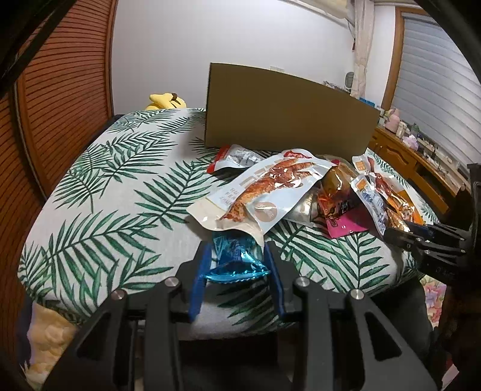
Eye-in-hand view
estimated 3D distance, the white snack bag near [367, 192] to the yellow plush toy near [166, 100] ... 0.98 metres
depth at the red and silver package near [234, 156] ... 0.21 metres
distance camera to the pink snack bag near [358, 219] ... 0.18 metres
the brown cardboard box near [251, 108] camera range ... 0.23 metres
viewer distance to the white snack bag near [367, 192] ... 0.18 metres
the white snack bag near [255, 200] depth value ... 0.15 metres
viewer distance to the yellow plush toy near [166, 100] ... 0.82 metres
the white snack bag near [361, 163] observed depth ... 0.25 metres
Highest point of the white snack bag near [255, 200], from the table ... 0.03 metres
